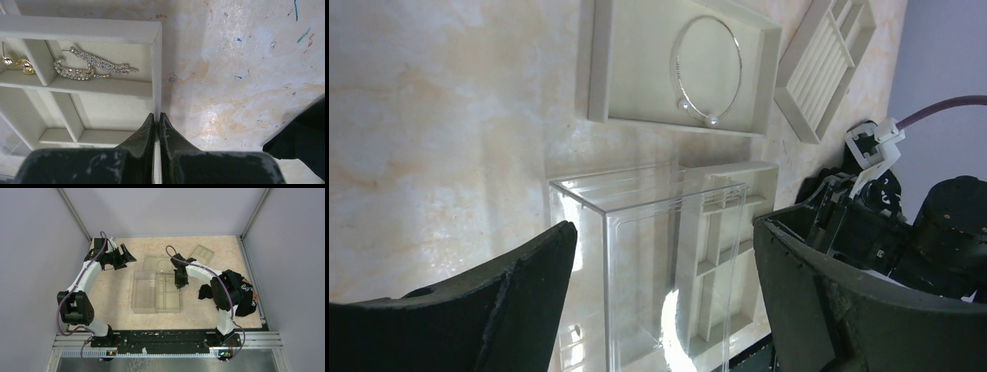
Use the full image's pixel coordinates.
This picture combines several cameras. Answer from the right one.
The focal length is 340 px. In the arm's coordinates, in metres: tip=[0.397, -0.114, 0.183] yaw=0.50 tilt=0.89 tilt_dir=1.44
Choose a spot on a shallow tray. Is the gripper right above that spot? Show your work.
Shallow tray: pixel (597, 62)
Where the gripper would land: (545, 177)
Gap right in the image ≈ 0.045 m
Gap up in the image ≈ 0.096 m
Image right, in the arm's axes = (cos(yaw), sin(yaw)) = (cos(0.50), sin(0.50)) = (0.878, 0.479)
Image up, in the arm's axes = (-sin(yaw), cos(yaw)) = (-0.479, 0.878)
Move = gap right × image right + gap up × image up = 0.045 × (0.878, 0.479) + 0.096 × (-0.479, 0.878) = (-0.006, 0.106) m
Target = tip + move = (0.397, -0.114) + (-0.006, 0.106) = (0.391, -0.008) m
Distance to move = √((-0.006)² + 0.106²) = 0.106 m
Lined up (within 0.02 m)? 0.106 ≥ 0.02, so no
